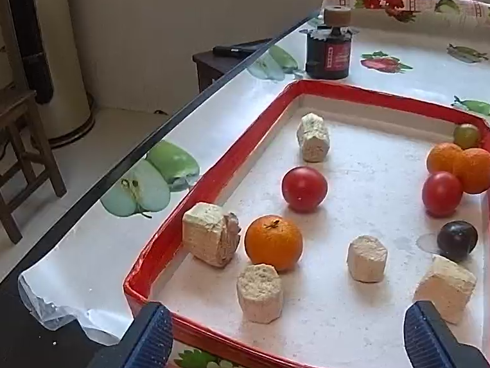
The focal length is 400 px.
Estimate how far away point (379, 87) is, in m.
0.47
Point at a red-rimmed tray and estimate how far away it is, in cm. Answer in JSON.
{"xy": [151, 269], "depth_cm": 21.9}
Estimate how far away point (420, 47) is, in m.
0.62
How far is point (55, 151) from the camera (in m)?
1.75
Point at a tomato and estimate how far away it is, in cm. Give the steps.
Location: (305, 188)
Edges: (287, 172), (319, 204)
Size in the image = √((319 − 287)² + (204 − 172)²) = 45 px
Physical size ≈ 3.1 cm
Depth = focal length × physical size ÷ size in the image = 400 × 3.1 ÷ 45 = 27.6 cm
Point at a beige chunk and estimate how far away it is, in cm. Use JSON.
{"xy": [447, 284], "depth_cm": 20.4}
